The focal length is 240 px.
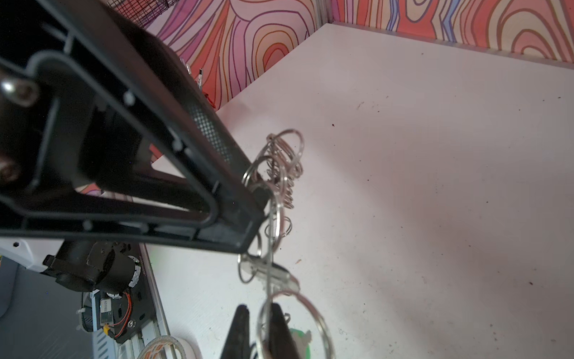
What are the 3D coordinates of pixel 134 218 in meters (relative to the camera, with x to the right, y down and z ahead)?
(-0.046, 0.011, 0.066)

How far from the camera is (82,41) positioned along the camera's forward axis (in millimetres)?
45

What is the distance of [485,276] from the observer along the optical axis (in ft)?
0.993

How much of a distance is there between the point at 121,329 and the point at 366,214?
41.5 cm

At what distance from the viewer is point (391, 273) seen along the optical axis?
1.062 feet

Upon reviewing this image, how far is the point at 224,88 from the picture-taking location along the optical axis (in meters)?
0.676

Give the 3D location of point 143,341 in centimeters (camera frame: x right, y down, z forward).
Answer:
(-22.3, 23.6, 34.4)

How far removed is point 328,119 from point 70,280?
1.642ft

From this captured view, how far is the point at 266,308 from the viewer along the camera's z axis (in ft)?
0.317

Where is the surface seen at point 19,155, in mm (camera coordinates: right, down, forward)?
(-73, -6, 56)

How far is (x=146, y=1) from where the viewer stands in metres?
0.466

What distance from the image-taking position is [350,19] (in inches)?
27.99

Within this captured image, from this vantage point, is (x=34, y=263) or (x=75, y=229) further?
(x=34, y=263)

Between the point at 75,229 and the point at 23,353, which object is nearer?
the point at 75,229

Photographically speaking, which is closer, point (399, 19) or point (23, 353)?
point (23, 353)

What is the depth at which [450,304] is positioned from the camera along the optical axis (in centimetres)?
29.4

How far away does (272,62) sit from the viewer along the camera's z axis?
2.421ft

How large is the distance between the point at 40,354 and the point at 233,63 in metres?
0.722

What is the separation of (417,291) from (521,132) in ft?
0.878

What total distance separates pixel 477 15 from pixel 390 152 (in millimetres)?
316

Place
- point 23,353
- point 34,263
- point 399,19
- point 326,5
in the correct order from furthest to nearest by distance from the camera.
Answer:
point 326,5, point 399,19, point 23,353, point 34,263

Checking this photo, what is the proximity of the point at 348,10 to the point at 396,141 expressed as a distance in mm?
463

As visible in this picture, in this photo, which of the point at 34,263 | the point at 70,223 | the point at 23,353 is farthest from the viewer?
the point at 23,353
